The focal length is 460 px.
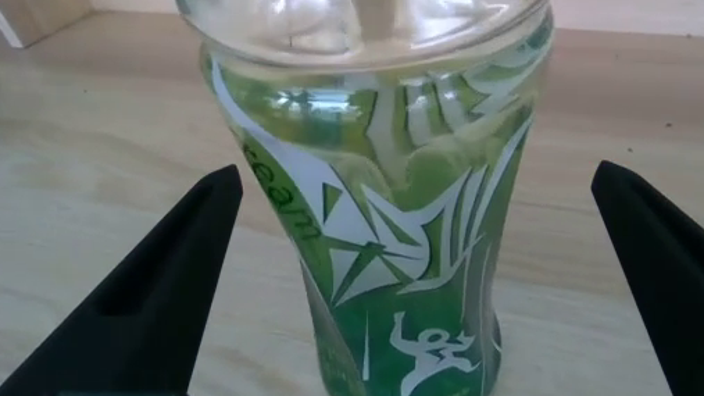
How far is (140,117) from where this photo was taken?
15.02 inches

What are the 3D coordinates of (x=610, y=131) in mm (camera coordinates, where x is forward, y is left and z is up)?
(289, -168, 44)

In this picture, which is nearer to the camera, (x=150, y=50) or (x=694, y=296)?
(x=694, y=296)

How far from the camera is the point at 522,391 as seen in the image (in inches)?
7.38

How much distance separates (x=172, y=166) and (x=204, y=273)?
0.801 ft

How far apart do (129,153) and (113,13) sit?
0.329 m

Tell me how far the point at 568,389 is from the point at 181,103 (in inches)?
13.40

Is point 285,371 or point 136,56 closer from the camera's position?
point 285,371

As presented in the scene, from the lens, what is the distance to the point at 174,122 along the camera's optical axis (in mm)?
364

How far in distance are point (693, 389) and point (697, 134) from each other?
262mm

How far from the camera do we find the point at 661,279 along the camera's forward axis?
0.087m

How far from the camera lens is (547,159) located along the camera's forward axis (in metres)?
0.280

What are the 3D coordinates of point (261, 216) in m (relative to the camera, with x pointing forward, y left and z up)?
(0.278, 0.052, -0.011)

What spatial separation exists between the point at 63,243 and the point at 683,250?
1.024ft

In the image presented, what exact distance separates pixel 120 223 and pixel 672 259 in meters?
0.291

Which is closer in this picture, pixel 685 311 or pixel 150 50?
pixel 685 311

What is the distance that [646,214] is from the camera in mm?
94

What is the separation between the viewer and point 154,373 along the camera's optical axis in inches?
3.09

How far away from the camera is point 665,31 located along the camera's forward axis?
0.359m

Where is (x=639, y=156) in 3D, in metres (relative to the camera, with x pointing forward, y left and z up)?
(0.270, -0.176, 0.026)

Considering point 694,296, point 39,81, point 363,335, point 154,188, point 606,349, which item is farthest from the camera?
point 39,81

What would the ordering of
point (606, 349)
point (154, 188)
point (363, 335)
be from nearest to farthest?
point (363, 335) → point (606, 349) → point (154, 188)

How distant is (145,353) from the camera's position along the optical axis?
0.076 metres
